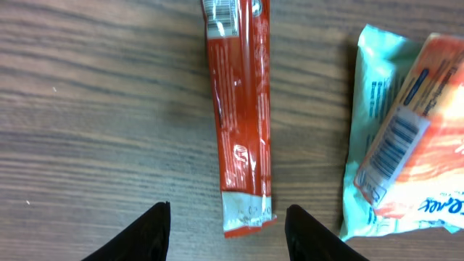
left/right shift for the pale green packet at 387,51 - right by 6.9 cm
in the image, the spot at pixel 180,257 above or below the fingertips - below
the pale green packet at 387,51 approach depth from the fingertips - 3.6 cm
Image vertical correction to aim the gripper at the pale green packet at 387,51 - up
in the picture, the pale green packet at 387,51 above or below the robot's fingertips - above
